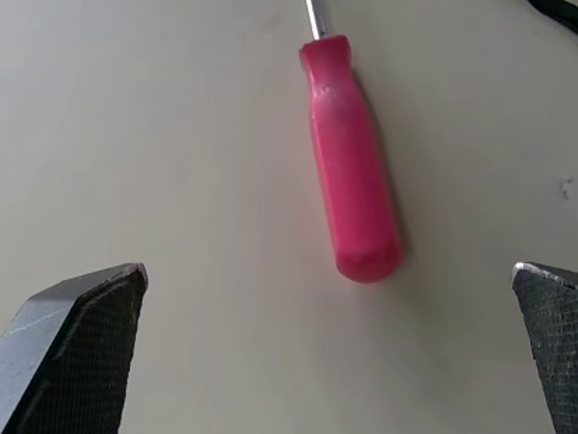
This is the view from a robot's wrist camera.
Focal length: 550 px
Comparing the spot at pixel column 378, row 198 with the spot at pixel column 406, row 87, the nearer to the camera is the spot at pixel column 378, row 198.
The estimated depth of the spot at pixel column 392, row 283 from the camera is 173mm.
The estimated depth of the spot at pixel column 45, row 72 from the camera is 237mm.
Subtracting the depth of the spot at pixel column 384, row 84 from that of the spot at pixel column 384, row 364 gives -36mm.
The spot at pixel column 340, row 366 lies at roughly 166mm from the camera.
